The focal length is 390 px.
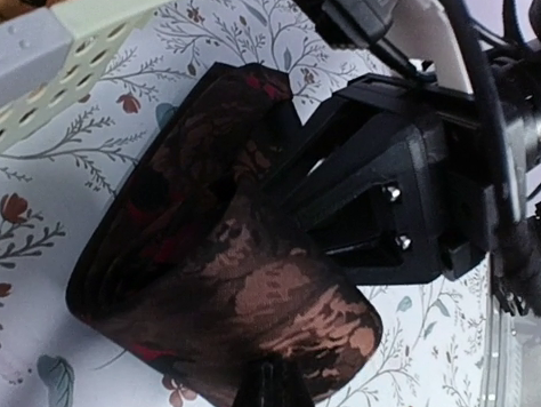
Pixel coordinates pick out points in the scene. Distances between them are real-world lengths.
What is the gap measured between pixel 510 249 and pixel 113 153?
0.16 metres

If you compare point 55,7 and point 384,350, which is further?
point 384,350

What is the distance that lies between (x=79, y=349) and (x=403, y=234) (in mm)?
123

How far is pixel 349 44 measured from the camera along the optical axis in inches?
4.68

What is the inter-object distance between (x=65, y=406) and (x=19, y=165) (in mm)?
91

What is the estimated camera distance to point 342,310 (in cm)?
10.2

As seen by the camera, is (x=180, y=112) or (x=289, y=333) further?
(x=180, y=112)

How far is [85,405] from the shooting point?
0.12 metres

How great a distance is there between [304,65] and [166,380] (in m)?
0.25

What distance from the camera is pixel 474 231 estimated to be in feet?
0.40

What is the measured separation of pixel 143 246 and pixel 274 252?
0.235 ft

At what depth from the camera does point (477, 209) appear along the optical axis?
0.378ft

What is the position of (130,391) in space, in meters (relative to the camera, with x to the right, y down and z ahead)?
(-0.052, 0.071, 0.128)

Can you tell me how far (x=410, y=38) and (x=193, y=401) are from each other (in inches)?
6.44

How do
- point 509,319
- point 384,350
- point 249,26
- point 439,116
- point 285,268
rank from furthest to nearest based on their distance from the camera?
point 509,319
point 249,26
point 384,350
point 439,116
point 285,268

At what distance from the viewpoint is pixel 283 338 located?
9.6cm

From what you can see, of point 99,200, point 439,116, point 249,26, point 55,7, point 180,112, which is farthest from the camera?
point 249,26

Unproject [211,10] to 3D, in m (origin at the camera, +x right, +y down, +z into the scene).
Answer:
(-0.041, -0.134, 0.247)

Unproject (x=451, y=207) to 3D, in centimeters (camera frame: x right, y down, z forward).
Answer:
(6.4, 0.2, 12.8)

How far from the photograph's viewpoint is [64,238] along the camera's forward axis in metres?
0.13

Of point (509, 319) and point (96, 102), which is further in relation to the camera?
point (509, 319)

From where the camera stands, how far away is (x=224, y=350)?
9.7 cm

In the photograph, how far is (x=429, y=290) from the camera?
1.002ft
